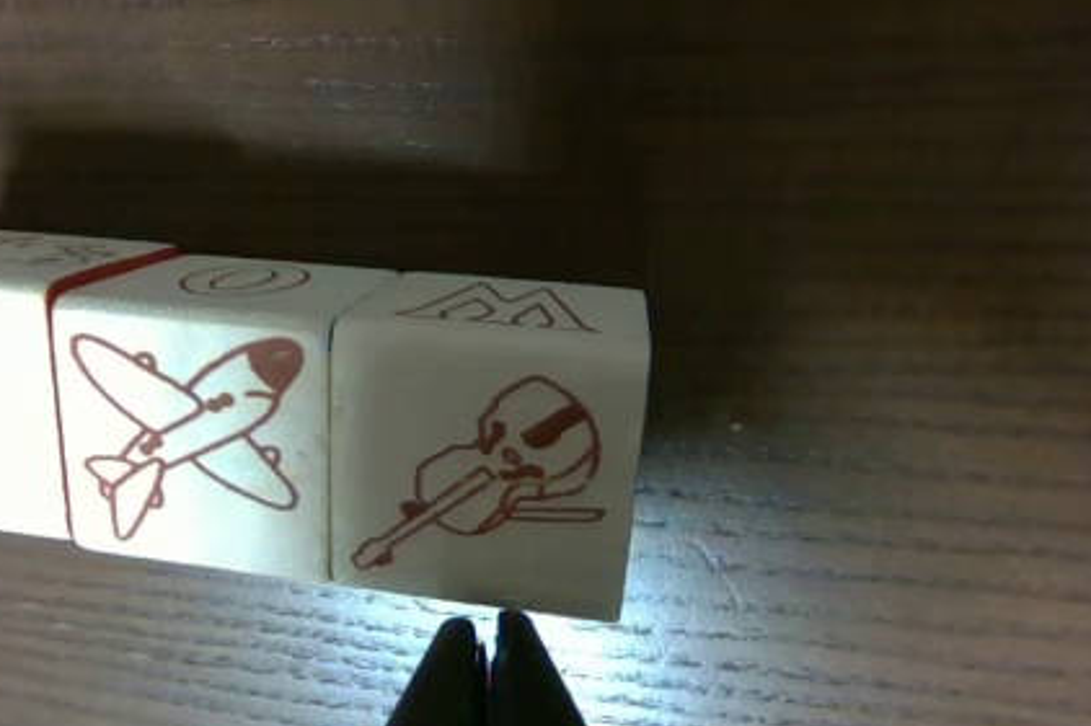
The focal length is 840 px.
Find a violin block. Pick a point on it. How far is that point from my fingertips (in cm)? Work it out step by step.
Where the fingertips would meet: at (468, 686), depth ≈ 9.5 cm
Violin block: at (492, 368), depth ≈ 7.9 cm
Ahead = object depth − fingertip depth = 7.9 − 9.5 = -1.6 cm
Right of the fingertips ≈ 0.2 cm
Down from the fingertips ≈ -3.6 cm
Straight-line distance = √(ahead² + right² + down²) = √((-1.6)² + 0.2² + (-3.6)²) = 3.9 cm
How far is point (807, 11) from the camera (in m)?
0.09
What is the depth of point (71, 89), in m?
0.11
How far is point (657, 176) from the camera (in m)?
0.10
